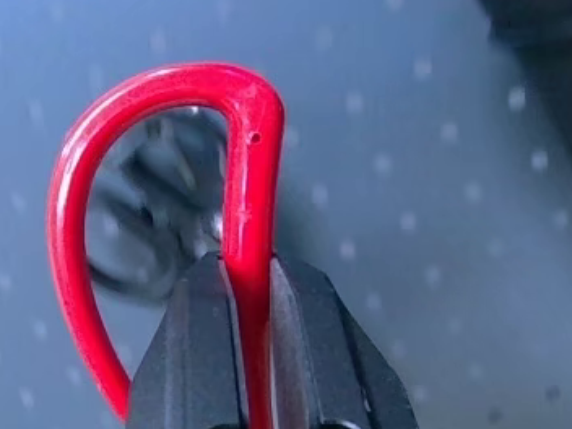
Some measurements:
(1) which is deeper the surface at (174, 368) or the surface at (538, 111)
Solution: When the surface at (174, 368) and the surface at (538, 111) are compared by camera distance, the farther is the surface at (538, 111).
(2) So how far away from us is the surface at (117, 316) in this picture?
Solution: The estimated depth of the surface at (117, 316) from the camera is 25.7 centimetres.
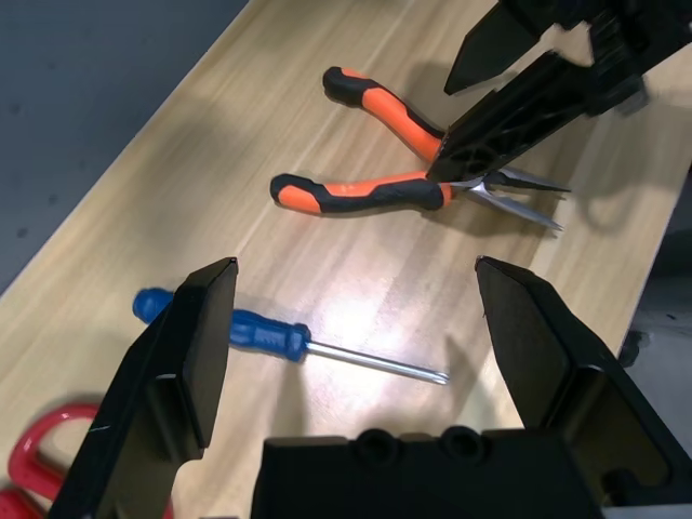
(3) which is deeper the surface at (80, 479) or the surface at (575, 54)
Solution: When the surface at (80, 479) and the surface at (575, 54) are compared by camera distance, the farther is the surface at (575, 54).
(4) So how far away from us is the surface at (182, 484) in this picture?
Solution: The estimated depth of the surface at (182, 484) from the camera is 19.3 centimetres.
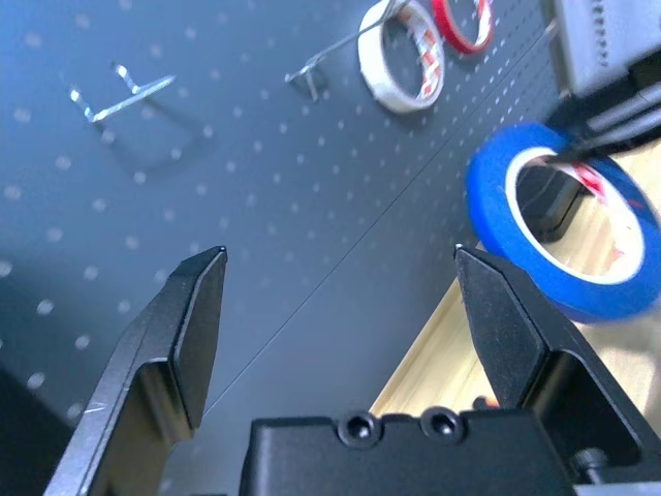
(5) which is deeper the surface at (461, 206) or the surface at (616, 430)
Solution: When the surface at (461, 206) and the surface at (616, 430) are compared by camera distance, the farther is the surface at (461, 206).
(6) So how far away from us is the surface at (293, 439) in this picture?
Solution: The estimated depth of the surface at (293, 439) from the camera is 6.0 centimetres.
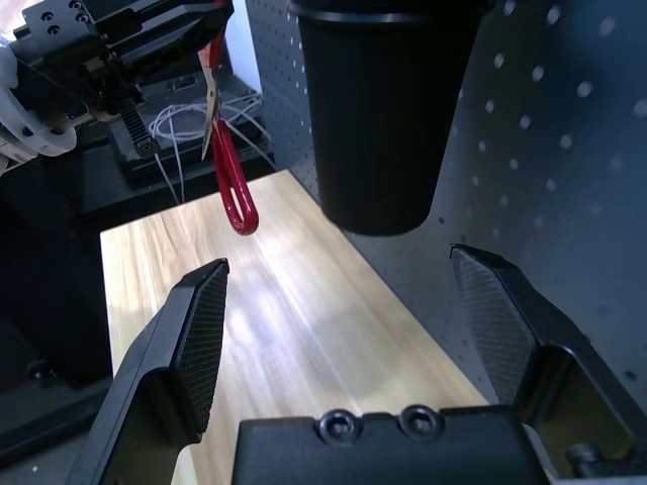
(7) which is deeper the surface at (537, 231) or the surface at (91, 238)
Solution: When the surface at (537, 231) and the surface at (91, 238) are compared by camera distance, the farther is the surface at (91, 238).
(8) So how far away from us is the surface at (596, 195) in this picture?
Solution: The estimated depth of the surface at (596, 195) from the camera is 17.5 centimetres.
